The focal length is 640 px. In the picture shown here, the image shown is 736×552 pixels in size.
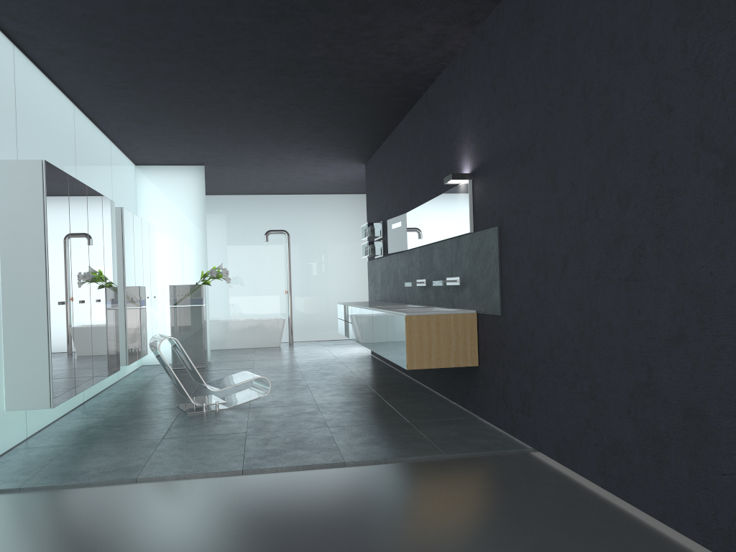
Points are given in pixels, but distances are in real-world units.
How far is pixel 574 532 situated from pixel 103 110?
7681mm

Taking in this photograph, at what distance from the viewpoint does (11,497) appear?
4.40 metres

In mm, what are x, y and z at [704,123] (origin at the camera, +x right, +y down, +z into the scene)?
(1618, -801, 3062)

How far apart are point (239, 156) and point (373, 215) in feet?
8.75

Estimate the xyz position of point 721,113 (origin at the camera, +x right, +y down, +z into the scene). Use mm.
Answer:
(1637, -815, 2953)

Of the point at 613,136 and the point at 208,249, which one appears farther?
the point at 208,249

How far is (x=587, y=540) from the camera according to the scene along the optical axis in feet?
11.0

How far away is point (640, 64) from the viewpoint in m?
3.56

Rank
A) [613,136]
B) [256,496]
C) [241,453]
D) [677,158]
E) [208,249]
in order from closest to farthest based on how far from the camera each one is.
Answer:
[677,158] < [613,136] < [256,496] < [241,453] < [208,249]

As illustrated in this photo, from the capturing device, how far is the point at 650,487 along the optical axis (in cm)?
359

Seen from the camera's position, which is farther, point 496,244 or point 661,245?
point 496,244

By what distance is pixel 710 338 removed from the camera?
3071mm

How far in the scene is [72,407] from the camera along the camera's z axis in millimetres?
7569

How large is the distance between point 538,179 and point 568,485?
2247 mm

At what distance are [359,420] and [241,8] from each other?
13.1 ft

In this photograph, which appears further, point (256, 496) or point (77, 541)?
point (256, 496)

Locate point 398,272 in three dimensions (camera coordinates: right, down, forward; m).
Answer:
(0.47, -0.28, 9.86)

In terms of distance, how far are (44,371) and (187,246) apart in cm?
668

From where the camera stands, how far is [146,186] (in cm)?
1201

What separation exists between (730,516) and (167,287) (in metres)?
10.7

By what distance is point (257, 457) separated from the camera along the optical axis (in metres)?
5.16

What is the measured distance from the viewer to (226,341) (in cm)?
1485

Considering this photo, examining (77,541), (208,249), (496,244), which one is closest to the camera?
(77,541)
